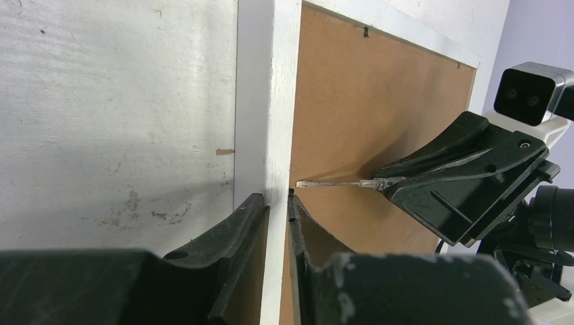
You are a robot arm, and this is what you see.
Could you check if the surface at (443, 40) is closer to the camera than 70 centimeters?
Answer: yes
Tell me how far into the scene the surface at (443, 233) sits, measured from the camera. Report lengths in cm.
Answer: The surface at (443, 233) sits about 22.9 centimeters away.
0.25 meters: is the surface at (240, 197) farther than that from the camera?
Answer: no
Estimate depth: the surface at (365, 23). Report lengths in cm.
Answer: Looks like 18.3 centimeters.
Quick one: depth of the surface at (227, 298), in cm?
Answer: Estimated at 6.2 centimeters.
